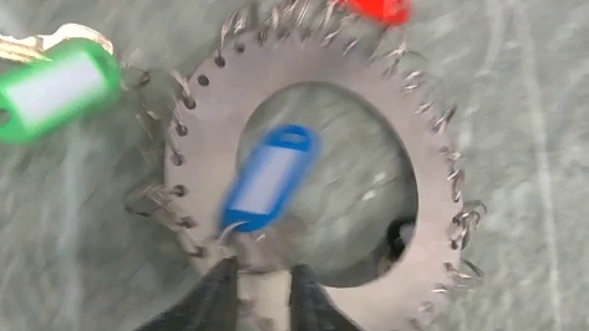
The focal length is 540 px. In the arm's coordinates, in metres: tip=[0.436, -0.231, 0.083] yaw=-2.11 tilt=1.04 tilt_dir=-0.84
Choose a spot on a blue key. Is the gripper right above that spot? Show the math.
Blue key: pixel (278, 164)
Where the gripper would land: (190, 265)
Gap right in the picture ≈ 0.028 m
Gap up in the picture ≈ 0.040 m
Picture right, in the arm's axes = (cos(yaw), sin(yaw)) = (cos(-2.11), sin(-2.11)) = (-0.513, -0.858)
Picture up, in the arm's axes = (-sin(yaw), cos(yaw)) = (0.858, -0.513)
Move = gap right × picture right + gap up × picture up = 0.028 × (-0.513, -0.858) + 0.040 × (0.858, -0.513) = (0.020, -0.045) m
Goal = tip + move = (0.436, -0.231) + (0.020, -0.045) = (0.456, -0.276) m
Length of the move = √(0.020² + (-0.045)²) = 0.049 m
Lined up (within 0.02 m)? 0.049 ≥ 0.02, so no
